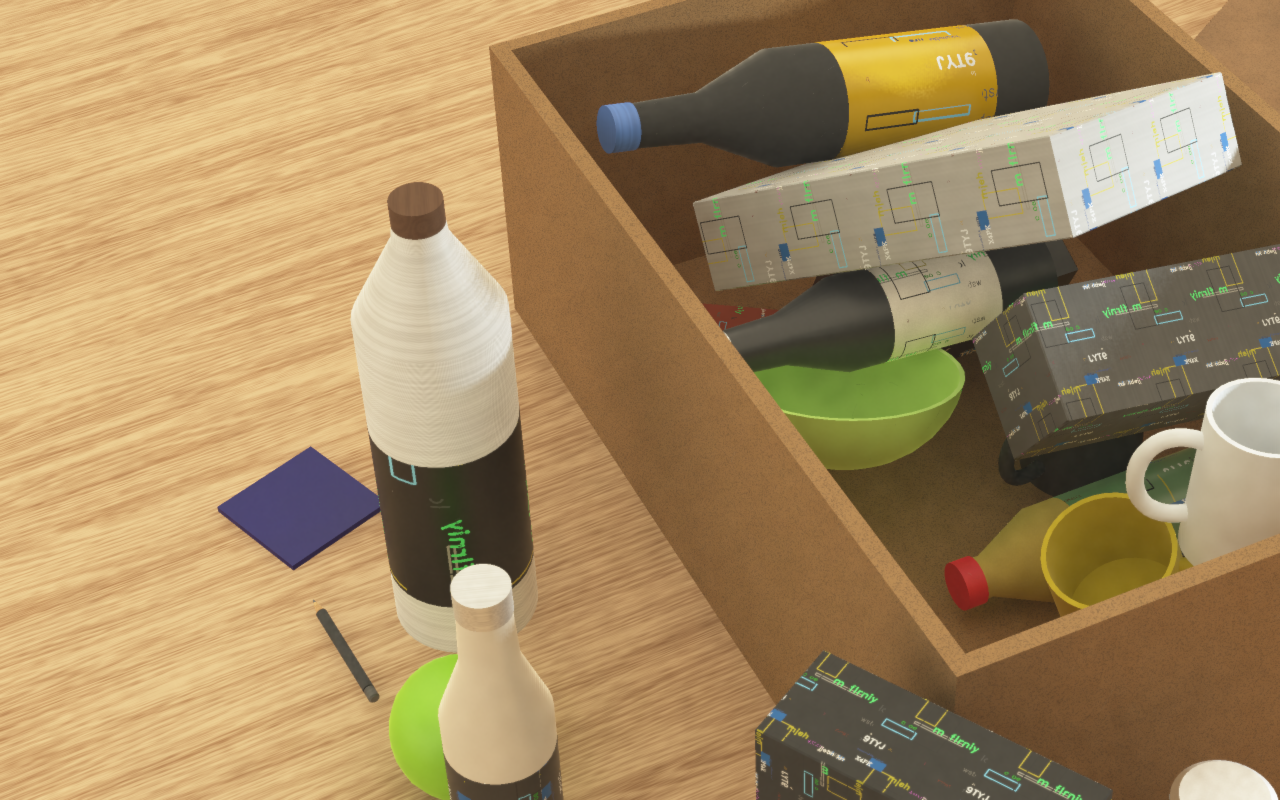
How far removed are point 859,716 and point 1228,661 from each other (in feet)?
0.737

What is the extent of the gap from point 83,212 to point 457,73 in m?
0.318

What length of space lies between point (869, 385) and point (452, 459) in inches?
12.11

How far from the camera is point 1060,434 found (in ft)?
4.489

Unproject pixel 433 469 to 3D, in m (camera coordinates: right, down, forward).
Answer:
(-0.116, 0.039, 1.361)

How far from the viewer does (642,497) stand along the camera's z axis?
1550 millimetres

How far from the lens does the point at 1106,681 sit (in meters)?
1.201

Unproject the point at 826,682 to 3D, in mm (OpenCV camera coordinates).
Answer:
(89, 134, 1149)

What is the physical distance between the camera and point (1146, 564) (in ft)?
4.673

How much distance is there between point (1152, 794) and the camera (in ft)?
4.220

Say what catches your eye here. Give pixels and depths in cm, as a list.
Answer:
- mug [1222,472]: 128.9 cm
- bottle [844,95]: 152.5 cm

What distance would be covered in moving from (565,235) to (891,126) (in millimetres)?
221

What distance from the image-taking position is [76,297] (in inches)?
68.23

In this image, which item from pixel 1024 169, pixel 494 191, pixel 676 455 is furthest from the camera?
pixel 494 191

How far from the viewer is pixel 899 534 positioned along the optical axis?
151.9 centimetres

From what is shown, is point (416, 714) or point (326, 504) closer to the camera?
point (416, 714)

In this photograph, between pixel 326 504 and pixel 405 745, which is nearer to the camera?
pixel 405 745

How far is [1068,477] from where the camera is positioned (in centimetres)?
152.2
